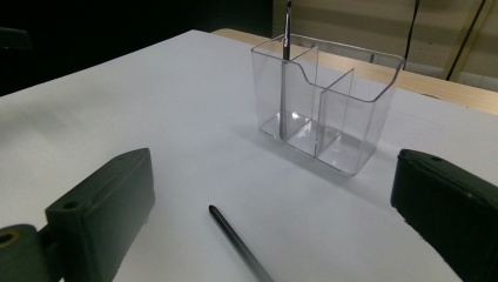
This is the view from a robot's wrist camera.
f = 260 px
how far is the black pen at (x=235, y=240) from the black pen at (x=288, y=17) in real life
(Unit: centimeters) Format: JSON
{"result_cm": 23.0}
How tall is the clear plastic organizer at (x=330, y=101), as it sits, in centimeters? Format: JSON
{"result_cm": 9.6}
